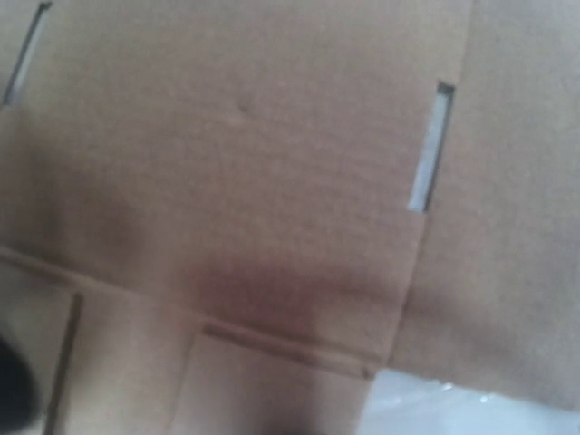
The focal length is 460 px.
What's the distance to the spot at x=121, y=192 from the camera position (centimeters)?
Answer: ~9 cm
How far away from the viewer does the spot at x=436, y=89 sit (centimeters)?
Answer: ~9 cm
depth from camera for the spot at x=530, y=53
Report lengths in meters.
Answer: ~0.09 m
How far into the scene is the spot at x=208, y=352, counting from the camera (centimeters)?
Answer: ~9 cm
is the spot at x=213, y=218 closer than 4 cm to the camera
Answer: no
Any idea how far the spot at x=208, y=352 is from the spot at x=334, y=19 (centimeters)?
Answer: ~7 cm
